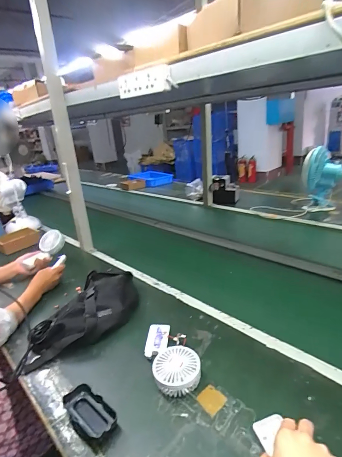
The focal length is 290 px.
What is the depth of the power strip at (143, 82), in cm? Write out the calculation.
Edges: (117, 87), (170, 76)
Real size: about 12.8 cm
Apparent size = sqrt((170 - 117)^2 + (87 - 76)^2) = 54 px
Depth = focal length * real size / apparent size = 290 * 12.8 / 54 = 68.7 cm
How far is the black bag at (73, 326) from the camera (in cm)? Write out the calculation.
Edges: (24, 374), (129, 272)
Real size: about 37.0 cm
Apparent size = sqrt((129 - 24)^2 + (374 - 272)^2) = 146 px
Depth = focal length * real size / apparent size = 290 * 37.0 / 146 = 73.5 cm
